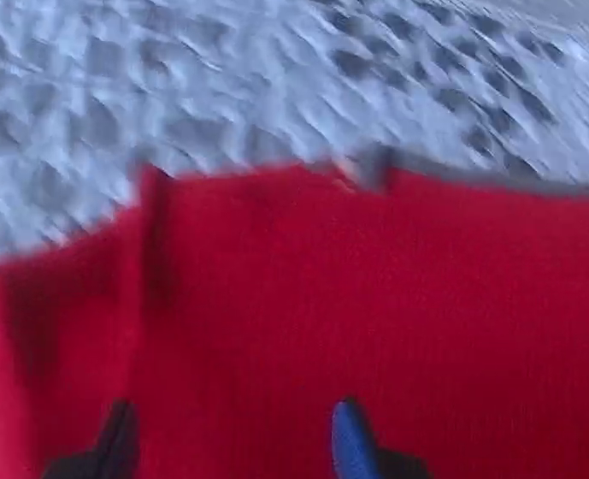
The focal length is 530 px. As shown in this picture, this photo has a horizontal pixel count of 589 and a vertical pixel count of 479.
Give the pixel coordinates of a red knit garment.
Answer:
(450, 359)

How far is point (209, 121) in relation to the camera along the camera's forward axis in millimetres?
246

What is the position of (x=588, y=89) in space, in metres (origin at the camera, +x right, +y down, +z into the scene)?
(0.216, -0.110, 0.327)

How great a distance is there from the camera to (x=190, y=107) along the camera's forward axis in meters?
0.246

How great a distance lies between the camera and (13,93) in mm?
221

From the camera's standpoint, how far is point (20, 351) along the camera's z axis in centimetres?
16.1

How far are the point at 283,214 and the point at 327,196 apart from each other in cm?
2.4

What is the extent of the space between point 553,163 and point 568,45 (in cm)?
12.7

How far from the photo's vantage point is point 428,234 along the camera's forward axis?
0.238 m

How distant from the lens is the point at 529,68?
321 mm

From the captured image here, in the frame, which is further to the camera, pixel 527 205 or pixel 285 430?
pixel 527 205

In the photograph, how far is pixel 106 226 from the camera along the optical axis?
0.666 feet

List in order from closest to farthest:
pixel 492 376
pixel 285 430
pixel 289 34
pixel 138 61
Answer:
pixel 285 430 → pixel 492 376 → pixel 138 61 → pixel 289 34

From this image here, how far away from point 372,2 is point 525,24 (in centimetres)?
12.6

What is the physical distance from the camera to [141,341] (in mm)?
178

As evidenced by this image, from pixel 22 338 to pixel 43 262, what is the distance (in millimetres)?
32

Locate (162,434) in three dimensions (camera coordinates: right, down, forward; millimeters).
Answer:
(-44, 67, 166)

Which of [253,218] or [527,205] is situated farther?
[527,205]
